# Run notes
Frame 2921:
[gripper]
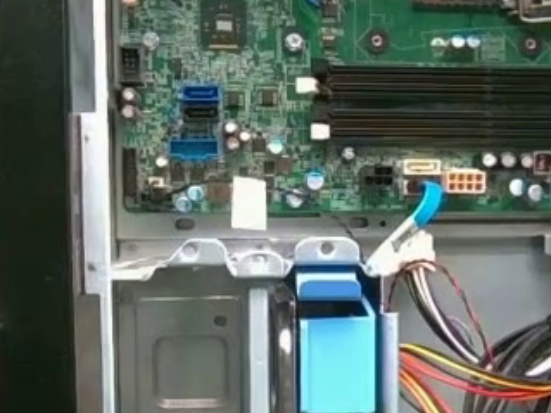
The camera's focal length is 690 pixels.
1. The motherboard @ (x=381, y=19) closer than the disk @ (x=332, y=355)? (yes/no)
No
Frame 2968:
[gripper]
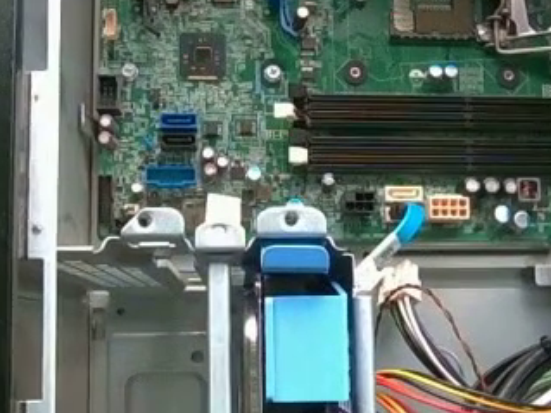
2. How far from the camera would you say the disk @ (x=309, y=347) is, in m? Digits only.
0.171
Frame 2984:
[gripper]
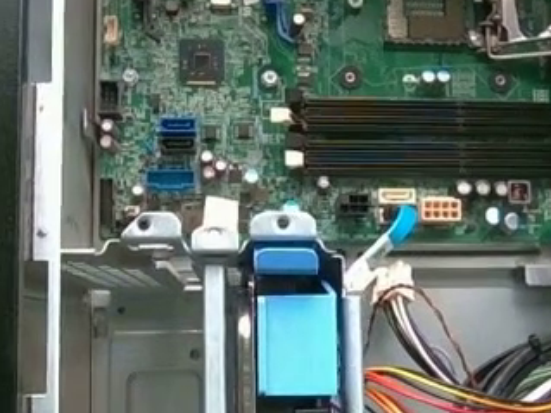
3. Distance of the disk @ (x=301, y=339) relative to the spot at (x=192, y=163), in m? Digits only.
0.169
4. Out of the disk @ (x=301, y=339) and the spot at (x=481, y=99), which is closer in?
disk @ (x=301, y=339)
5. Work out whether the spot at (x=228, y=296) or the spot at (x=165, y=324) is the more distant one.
spot at (x=165, y=324)
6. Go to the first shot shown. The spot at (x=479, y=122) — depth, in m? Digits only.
0.331
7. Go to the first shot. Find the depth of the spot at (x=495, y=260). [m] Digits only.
0.348
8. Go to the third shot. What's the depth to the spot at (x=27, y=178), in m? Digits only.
0.168
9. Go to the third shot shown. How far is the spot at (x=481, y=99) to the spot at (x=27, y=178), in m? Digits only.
0.247
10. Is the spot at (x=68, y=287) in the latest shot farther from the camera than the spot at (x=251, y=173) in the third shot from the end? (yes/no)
No
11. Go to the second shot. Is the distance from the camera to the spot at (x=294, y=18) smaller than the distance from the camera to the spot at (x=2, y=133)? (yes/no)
No
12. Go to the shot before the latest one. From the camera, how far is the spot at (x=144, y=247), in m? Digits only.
0.185
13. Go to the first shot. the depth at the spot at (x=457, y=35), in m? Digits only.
0.332
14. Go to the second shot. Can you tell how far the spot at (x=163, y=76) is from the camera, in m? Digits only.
0.330
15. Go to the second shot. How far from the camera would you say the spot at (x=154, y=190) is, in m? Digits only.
0.318
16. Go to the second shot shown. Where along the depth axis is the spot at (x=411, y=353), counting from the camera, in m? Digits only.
0.319
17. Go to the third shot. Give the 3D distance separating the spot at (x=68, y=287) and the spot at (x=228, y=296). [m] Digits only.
0.113
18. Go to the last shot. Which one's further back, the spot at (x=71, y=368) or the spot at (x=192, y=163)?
spot at (x=192, y=163)
